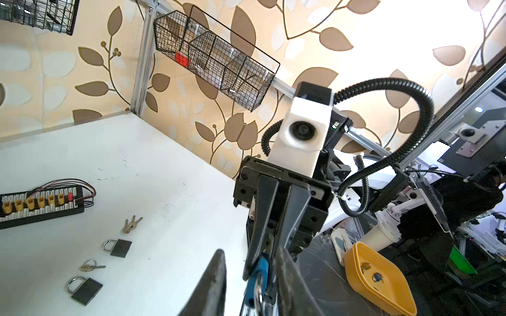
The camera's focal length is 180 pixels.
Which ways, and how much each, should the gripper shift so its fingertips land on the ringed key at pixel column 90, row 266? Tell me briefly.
31.9 cm left, 24.9 cm down and 16.4 cm forward in the hand's frame.
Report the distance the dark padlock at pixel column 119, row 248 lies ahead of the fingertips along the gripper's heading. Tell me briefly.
20.6 cm from the fingertips.
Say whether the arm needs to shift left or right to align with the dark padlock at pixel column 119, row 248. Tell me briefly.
Left, as far as I can tell.
